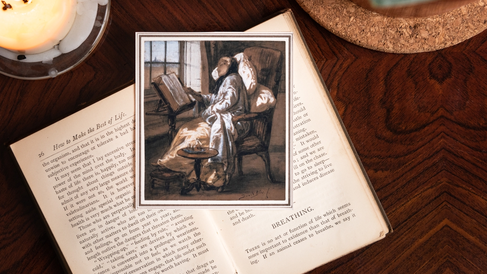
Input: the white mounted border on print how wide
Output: roughly 4.6 inches
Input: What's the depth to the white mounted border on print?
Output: roughly 13.8 inches
